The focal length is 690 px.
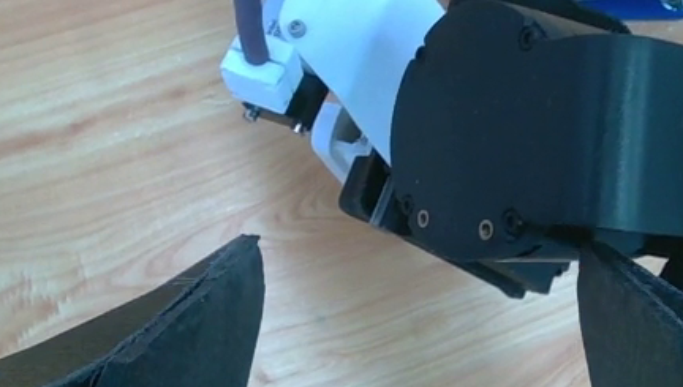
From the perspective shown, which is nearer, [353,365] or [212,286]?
[212,286]

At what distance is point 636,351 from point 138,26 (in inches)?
13.09

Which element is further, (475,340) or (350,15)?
(475,340)

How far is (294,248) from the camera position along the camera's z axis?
0.385 metres

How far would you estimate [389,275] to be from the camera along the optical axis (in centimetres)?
38.8

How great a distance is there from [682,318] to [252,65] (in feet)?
0.520

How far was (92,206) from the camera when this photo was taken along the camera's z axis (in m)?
0.379

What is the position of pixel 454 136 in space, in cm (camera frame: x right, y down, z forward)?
(2.4, -1.2, 14.0)

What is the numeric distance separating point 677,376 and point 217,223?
12.45 inches

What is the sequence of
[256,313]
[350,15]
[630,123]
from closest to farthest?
[630,123], [256,313], [350,15]

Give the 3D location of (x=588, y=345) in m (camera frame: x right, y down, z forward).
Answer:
(0.049, 0.030, 0.132)

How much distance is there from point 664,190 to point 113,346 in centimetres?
9.3

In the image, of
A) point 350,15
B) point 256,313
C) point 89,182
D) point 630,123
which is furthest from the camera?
point 89,182

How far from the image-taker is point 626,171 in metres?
0.113

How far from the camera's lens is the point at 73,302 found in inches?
14.99

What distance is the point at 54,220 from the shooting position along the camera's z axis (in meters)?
0.378

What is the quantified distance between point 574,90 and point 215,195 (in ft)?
0.947

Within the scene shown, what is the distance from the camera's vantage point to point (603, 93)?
0.367ft

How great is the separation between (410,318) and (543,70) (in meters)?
0.286

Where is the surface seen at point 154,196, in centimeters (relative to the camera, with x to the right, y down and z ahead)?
(-9.8, 0.1, 38.0)

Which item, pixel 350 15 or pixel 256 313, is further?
pixel 350 15

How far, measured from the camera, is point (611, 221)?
4.44 inches

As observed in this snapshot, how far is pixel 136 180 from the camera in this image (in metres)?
0.379
